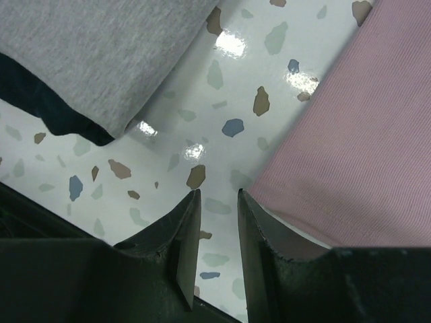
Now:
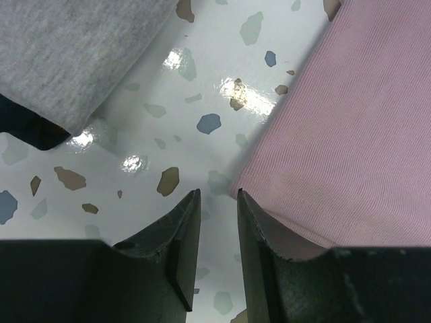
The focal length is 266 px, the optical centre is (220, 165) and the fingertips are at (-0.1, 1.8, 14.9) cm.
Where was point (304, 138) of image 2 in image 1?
[323, 146]
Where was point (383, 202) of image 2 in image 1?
[410, 217]
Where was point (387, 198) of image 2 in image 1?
[415, 212]
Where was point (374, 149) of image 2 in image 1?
[404, 160]
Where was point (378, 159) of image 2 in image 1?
[408, 171]
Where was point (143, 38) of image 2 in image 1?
[171, 57]
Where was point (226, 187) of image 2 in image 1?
[247, 186]
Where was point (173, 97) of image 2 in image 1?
[202, 104]
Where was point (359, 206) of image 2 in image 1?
[382, 218]
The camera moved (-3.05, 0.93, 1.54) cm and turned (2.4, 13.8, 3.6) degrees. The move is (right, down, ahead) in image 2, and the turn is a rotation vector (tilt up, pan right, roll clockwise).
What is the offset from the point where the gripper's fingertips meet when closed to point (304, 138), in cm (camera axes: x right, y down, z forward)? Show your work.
Same point in image 1: (323, 146)
Lens distortion: small
With the camera's turn undone = (323, 146) rotated by (-2.4, -13.8, -3.6) degrees = (253, 154)
Parallax in x = 253 - 304 = -51 px
Pixels from centre = 253 - 220 = 33 px
Depth = (focal length * move right - pixels from centre * move ahead) / parallax = (266 * (-3.05) - 33 * 1.54) / (-51) = (-811.3 - 50.82) / (-51) = -862.12 / (-51) = 16.9 cm
Right of the camera = (x - centre x) * depth / focal length = (304 - 220) * 16.9 / 266 = 5.3 cm
Down from the camera = (y - centre y) * depth / focal length = (138 - 165) * 16.9 / 266 = -1.7 cm
From the fingertips = (right, down, depth) - fingertips = (5.3, -1.7, 16.9) - (-0.1, 1.8, 14.9) = (5.4, -3.5, 2.0) cm
Between the fingers? no
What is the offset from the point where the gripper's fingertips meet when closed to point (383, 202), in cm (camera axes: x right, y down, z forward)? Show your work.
Same point in image 1: (410, 217)
Lens distortion: small
With the camera's turn undone = (410, 217) rotated by (-2.4, -13.8, -3.6) degrees = (330, 213)
Parallax in x = 330 - 383 = -53 px
Pixels from centre = 330 - 220 = 110 px
Depth = (focal length * move right - pixels from centre * move ahead) / parallax = (266 * (-3.05) - 110 * 1.54) / (-53) = (-811.3 - 169.4) / (-53) = -980.7 / (-53) = 18.5 cm
Right of the camera ≈ 11.5 cm
Down from the camera ≈ 2.6 cm
From the fingertips = (right, down, depth) - fingertips = (11.5, 2.6, 18.5) - (-0.1, 1.8, 14.9) = (11.6, 0.8, 3.6) cm
Between the fingers? no
